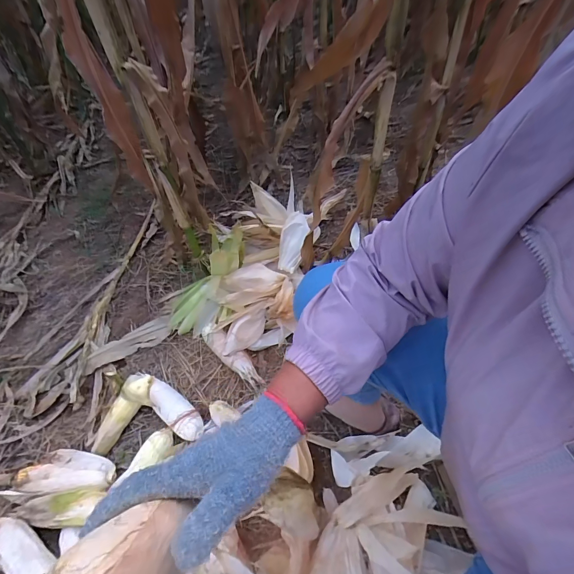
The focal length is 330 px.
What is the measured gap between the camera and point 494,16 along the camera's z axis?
702 mm

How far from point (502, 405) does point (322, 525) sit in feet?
1.838

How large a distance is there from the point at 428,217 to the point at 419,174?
0.741m

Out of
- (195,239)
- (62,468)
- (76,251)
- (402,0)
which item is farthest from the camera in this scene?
(76,251)

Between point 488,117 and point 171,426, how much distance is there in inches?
43.94

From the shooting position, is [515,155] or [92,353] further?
[92,353]

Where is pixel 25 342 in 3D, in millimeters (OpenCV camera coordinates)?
(-919, 194, 1165)

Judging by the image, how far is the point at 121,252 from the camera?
4.715ft

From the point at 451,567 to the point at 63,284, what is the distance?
1.520m

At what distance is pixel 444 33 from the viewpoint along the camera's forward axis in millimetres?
677

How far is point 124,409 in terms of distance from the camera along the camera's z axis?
82.1cm

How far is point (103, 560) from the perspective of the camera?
0.192 m

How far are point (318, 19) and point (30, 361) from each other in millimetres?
1428

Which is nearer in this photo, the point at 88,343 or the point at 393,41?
the point at 393,41

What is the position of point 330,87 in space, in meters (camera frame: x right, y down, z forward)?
(0.172, -0.793, 1.316)

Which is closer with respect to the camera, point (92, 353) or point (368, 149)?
point (92, 353)

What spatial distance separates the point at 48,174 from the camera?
227.0 centimetres

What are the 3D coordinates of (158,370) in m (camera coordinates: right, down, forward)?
(-0.374, 0.245, 0.964)

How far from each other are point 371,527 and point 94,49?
1.066m

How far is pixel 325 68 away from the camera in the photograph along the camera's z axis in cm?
75.2

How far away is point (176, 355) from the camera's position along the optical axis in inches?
38.71

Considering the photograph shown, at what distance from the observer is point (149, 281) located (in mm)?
1225

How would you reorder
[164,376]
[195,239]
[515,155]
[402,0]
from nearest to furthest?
[515,155] → [402,0] → [164,376] → [195,239]
